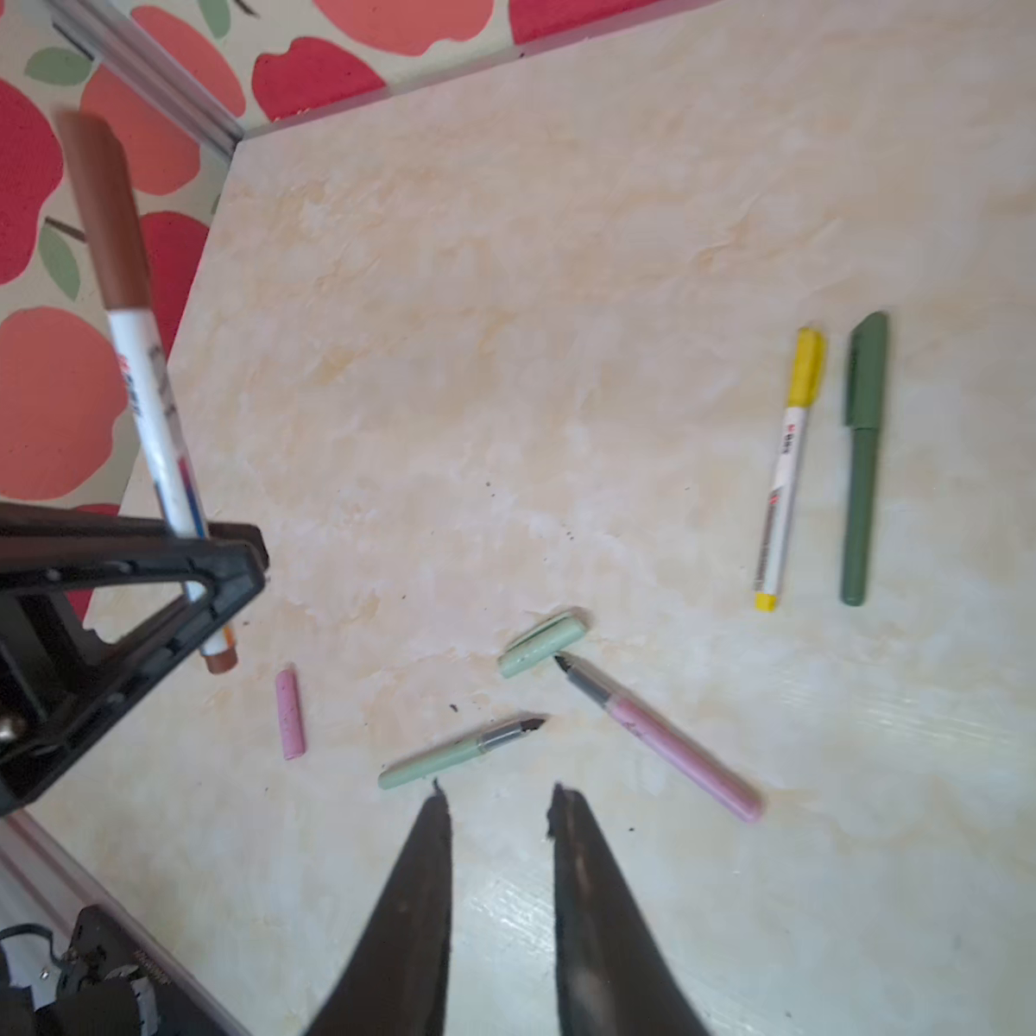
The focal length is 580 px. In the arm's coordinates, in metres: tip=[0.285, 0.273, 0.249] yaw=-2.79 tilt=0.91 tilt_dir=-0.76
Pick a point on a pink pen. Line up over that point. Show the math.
Pink pen: at (638, 721)
Where the gripper would land: (726, 738)
Error right in the image: about -0.041 m
Error up in the image: about 0.007 m
Image right, in the arm's axes = (cos(yaw), sin(yaw)) = (cos(-2.79), sin(-2.79)) = (-0.939, -0.344)
Image up, in the arm's axes = (-sin(yaw), cos(yaw)) = (0.344, -0.939)
Move = error right * image right + error up * image up = -0.041 * (-0.939, -0.344) + 0.007 * (0.344, -0.939) = (0.041, 0.008) m
New position = tip + move = (0.285, 0.273) + (0.041, 0.008) = (0.326, 0.281) m
Distance to move = sqrt(0.041^2 + 0.008^2) = 0.042 m
Lined up already (within 0.02 m)? 0.042 >= 0.02, so no
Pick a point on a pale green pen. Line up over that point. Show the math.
Pale green pen: at (470, 746)
Where the gripper would land: (726, 738)
Error right in the image: about -0.145 m
Error up in the image: about -0.007 m
Image right, in the arm's axes = (cos(yaw), sin(yaw)) = (cos(-2.79), sin(-2.79)) = (-0.939, -0.344)
Image up, in the arm's axes = (-sin(yaw), cos(yaw)) = (0.344, -0.939)
Move = error right * image right + error up * image up = -0.145 * (-0.939, -0.344) + (-0.007) * (0.344, -0.939) = (0.134, 0.056) m
New position = tip + move = (0.285, 0.273) + (0.134, 0.056) = (0.419, 0.329) m
Distance to move = sqrt(0.134^2 + 0.056^2) = 0.145 m
Lined up already (within 0.02 m)? 0.145 >= 0.02, so no
